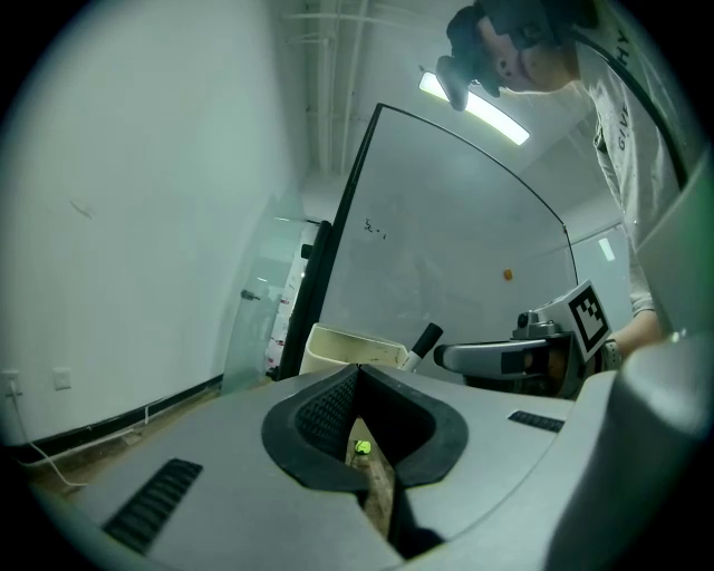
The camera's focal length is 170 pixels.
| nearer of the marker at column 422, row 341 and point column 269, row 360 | the marker at column 422, row 341 |
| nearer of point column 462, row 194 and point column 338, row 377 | point column 338, row 377 |
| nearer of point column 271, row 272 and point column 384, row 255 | point column 384, row 255 |
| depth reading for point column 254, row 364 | 1.935 metres |
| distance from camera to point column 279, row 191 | 1.983 metres |
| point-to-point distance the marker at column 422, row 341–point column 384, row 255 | 0.177 metres |
